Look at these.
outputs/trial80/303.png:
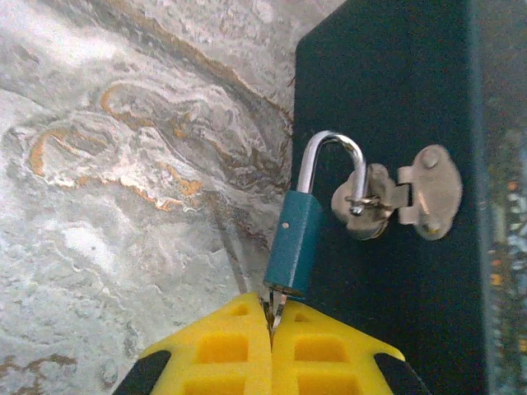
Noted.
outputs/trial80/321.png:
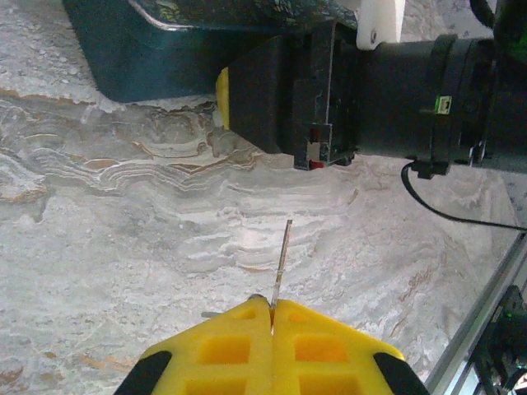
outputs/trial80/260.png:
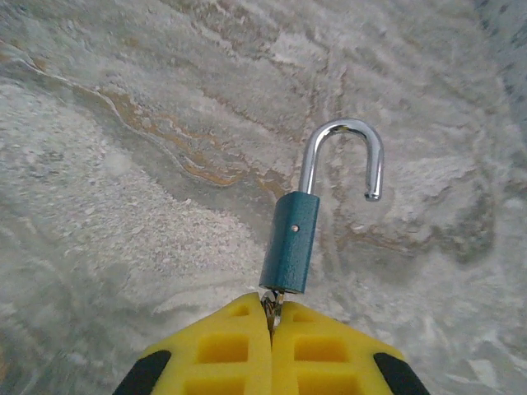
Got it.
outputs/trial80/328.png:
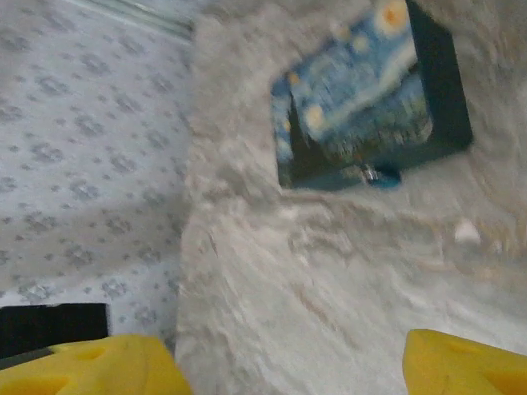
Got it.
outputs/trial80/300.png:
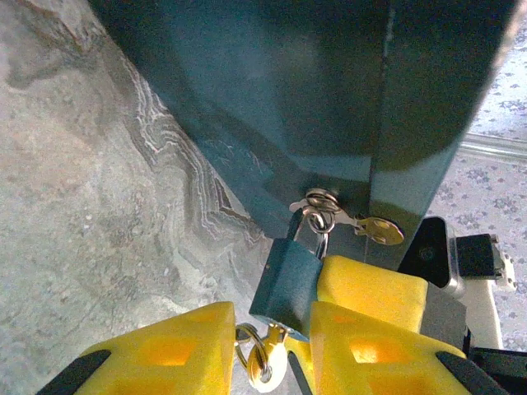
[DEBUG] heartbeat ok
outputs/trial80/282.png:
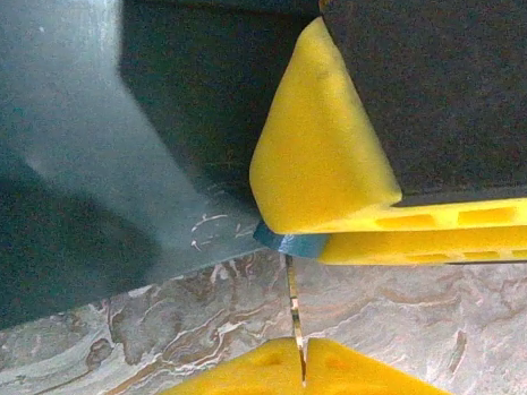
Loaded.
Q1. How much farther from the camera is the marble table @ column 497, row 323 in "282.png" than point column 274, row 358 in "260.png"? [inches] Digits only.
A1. 6.4

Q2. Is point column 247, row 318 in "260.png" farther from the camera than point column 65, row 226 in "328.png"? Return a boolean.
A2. False

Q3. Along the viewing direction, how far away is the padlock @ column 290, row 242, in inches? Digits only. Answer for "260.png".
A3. 3.1

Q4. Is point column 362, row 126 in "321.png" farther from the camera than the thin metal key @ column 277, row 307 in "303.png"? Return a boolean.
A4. True

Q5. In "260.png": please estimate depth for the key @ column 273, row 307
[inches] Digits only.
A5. 3.3

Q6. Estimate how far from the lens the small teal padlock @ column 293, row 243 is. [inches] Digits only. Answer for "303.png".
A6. 3.1

